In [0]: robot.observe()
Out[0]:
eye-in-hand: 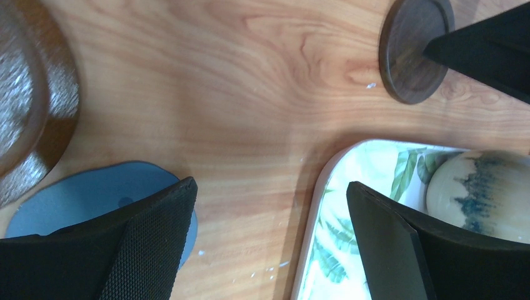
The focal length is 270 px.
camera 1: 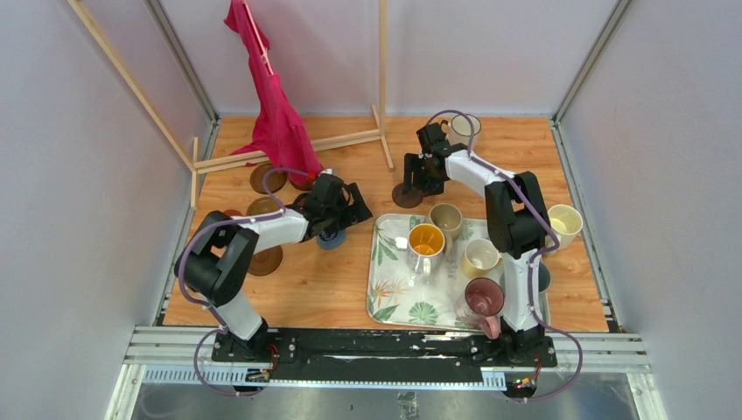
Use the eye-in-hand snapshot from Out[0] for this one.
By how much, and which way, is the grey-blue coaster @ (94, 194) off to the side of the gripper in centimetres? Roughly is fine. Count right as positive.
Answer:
-8
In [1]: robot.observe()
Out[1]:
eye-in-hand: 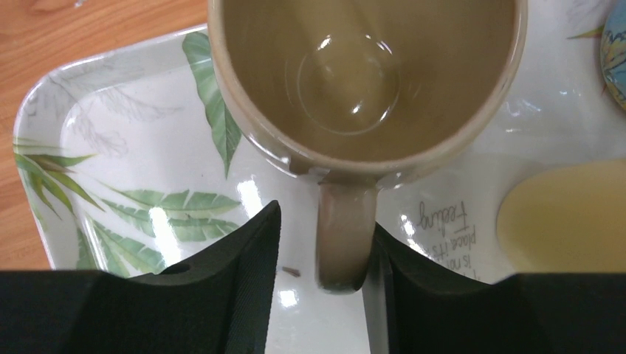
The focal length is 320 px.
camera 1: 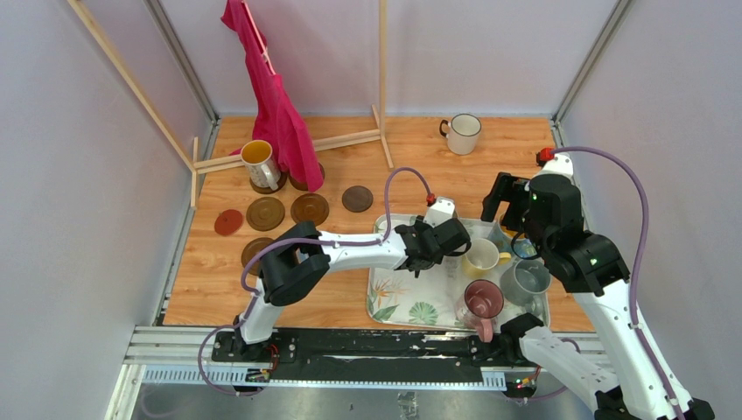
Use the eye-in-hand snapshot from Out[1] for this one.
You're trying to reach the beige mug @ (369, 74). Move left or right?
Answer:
right
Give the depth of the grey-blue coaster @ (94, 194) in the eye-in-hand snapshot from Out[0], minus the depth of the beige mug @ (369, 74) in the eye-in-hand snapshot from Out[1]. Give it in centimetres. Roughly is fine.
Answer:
-3
